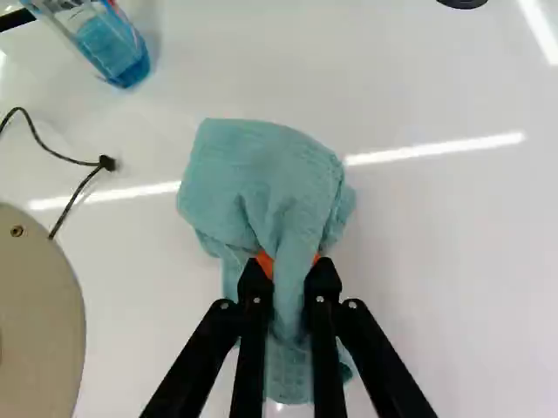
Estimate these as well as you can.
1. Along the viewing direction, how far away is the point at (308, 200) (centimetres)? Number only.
13.3
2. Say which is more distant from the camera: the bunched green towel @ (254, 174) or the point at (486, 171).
point at (486, 171)
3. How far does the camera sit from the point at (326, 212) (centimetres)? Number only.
13.7
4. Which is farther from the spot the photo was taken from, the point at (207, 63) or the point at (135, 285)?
point at (207, 63)
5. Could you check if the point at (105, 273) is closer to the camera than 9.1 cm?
No
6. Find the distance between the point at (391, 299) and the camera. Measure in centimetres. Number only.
19.2
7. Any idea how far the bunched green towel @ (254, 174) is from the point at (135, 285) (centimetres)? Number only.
16.9
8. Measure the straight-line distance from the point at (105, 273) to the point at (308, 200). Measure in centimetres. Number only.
22.3
